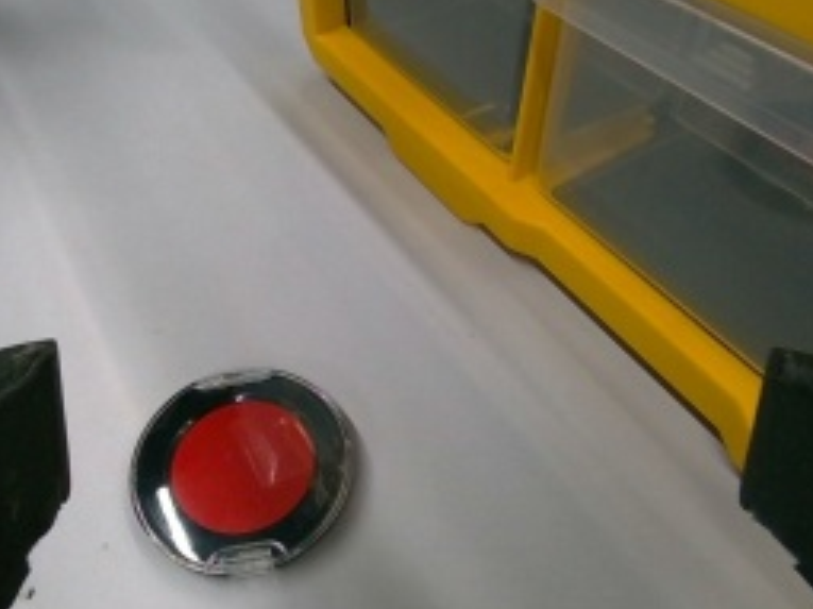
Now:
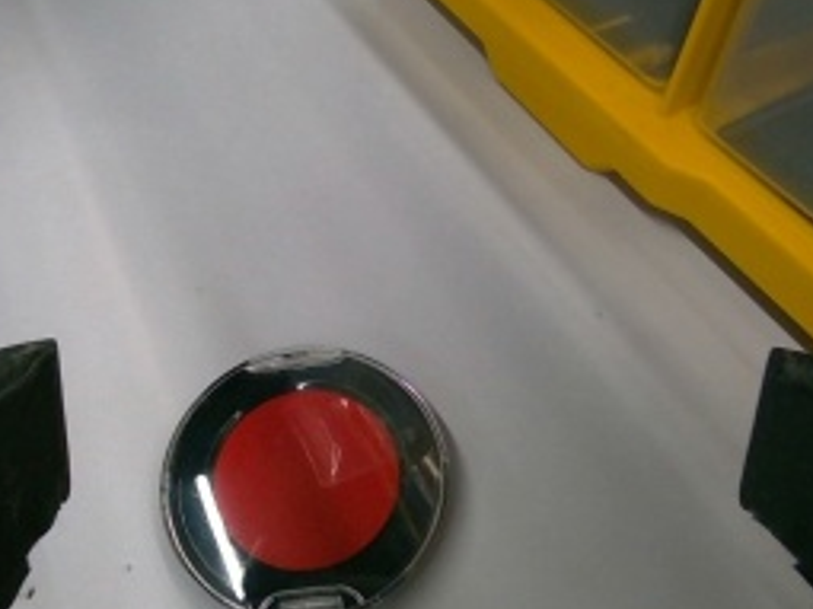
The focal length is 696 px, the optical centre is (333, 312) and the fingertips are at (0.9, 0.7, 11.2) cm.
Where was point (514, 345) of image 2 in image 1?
[410, 362]
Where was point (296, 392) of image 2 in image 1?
[235, 403]
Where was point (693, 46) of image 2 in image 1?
[525, 128]
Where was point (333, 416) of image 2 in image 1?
[263, 420]
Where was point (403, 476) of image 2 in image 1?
[317, 462]
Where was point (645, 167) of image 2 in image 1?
[502, 220]
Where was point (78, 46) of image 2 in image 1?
[52, 138]
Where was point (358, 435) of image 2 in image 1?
[283, 434]
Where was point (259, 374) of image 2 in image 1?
[206, 390]
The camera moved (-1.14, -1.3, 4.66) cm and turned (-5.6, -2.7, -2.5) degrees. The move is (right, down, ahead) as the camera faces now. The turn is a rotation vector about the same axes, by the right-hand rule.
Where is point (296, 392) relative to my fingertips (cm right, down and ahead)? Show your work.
Same point in image 1: (235, 403)
Lens distortion: small
With the camera's turn undone = (235, 403) rotated by (5.6, 2.7, 2.5) degrees = (267, 331)
Shift in y = 331 − 392 = -61 px
Pixels from centre = 331 − 312 = 19 px
Depth = (focal length × move down − pixels from centre × move ahead) ÷ shift = (696 × (-1.3) − 19 × 4.66) ÷ (-61) = (-904.8 − 88.54) ÷ (-61) = -993.34 ÷ (-61) = 16.3 cm
Right of the camera = (x − centre x) × depth ÷ focal length = (296 − 333) × 16.3 ÷ 696 = -0.9 cm
Down from the camera = (y − centre y) × depth ÷ focal length = (392 − 312) × 16.3 ÷ 696 = 1.9 cm
From the fingertips = (right, down, depth) − fingertips = (-0.9, 1.9, 16.3) − (0.9, 0.7, 11.2) = (-1.8, 1.2, 5.1) cm
Would closing now pinch that exact spot? no
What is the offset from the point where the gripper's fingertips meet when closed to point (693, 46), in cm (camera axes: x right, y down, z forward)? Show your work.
Same point in image 1: (525, 128)
Lens distortion: small
With the camera's turn undone = (525, 128) rotated by (5.6, 2.7, 2.5) degrees = (577, 60)
Shift in x = 577 − 693 = -116 px
Pixels from centre = 577 − 333 = 244 px
Depth = (focal length × move right − pixels from centre × move ahead) ÷ shift = (696 × (-1.14) − 244 × 4.66) ÷ (-116) = (-793.44 − 1137.04) ÷ (-116) = -1930.48 ÷ (-116) = 16.6 cm
Right of the camera = (x − centre x) × depth ÷ focal length = (693 − 333) × 16.6 ÷ 696 = 8.6 cm
Down from the camera = (y − centre y) × depth ÷ focal length = (46 − 312) × 16.6 ÷ 696 = -6.3 cm
From the fingertips = (right, down, depth) − fingertips = (8.6, -6.3, 16.6) − (0.9, 0.7, 11.2) = (7.7, -7.0, 5.4) cm
Would closing now pinch that exact spot? no
